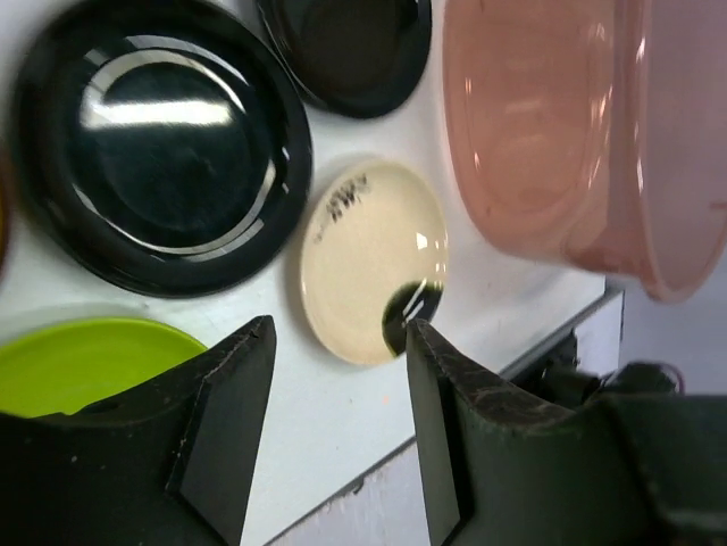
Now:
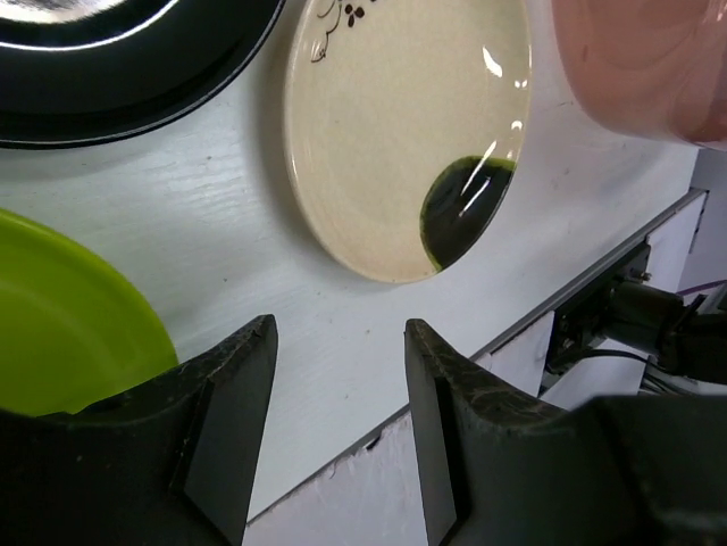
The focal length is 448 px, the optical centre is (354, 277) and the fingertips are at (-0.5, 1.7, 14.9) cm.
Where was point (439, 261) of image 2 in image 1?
[395, 350]
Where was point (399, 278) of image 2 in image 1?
[369, 362]
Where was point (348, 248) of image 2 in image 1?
[335, 343]
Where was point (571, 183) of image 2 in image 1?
[495, 293]
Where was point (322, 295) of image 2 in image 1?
[318, 373]
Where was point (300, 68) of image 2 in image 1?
[308, 247]
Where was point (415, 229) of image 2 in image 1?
[378, 330]
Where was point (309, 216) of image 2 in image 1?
[312, 323]
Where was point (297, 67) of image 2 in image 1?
[306, 246]
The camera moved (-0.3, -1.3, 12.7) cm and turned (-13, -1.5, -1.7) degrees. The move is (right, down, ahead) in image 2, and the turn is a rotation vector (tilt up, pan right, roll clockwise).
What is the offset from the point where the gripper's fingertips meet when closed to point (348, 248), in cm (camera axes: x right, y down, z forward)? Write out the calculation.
In image 1: (335, 343)
Lens distortion: small
Corrected for the turn = (335, 343) rotated by (13, 1.5, 1.7) degrees = (346, 240)
Parallax in y = 240 - 248 = -8 px, too small to triangulate
Estimated depth ≈ 19.4 cm
Right of the camera = (x - centre x) * depth / focal length = (348 - 354) * 19.4 / 448 = -0.3 cm
Down from the camera = (y - centre y) * depth / focal length = (248 - 277) * 19.4 / 448 = -1.3 cm
Offset = (right, down, depth) - fingertips = (-0.3, -1.3, 19.4) - (-0.5, 1.7, 14.9) = (0.2, -3.0, 4.5) cm
Between the fingers? no
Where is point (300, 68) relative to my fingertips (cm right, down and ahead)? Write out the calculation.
In image 1: (308, 247)
Lens distortion: small
Corrected for the turn = (308, 247) rotated by (13, 1.5, 1.7) degrees = (321, 140)
Parallax in y = 140 - 68 = 72 px
Pixels from centre = 140 - 277 = -137 px
Depth = (focal length * move down - pixels from centre * move ahead) / parallax = (448 * (-1.3) - (-137) * 12.7) / 72 = (-582.4 - (-1739.9)) / 72 = 1157.5 / 72 = 16.1 cm
Right of the camera = (x - centre x) * depth / focal length = (300 - 354) * 16.1 / 448 = -1.9 cm
Down from the camera = (y - centre y) * depth / focal length = (68 - 277) * 16.1 / 448 = -7.5 cm
Offset = (right, down, depth) - fingertips = (-1.9, -7.5, 16.1) - (-0.5, 1.7, 14.9) = (-1.4, -9.2, 1.2) cm
Between the fingers? no
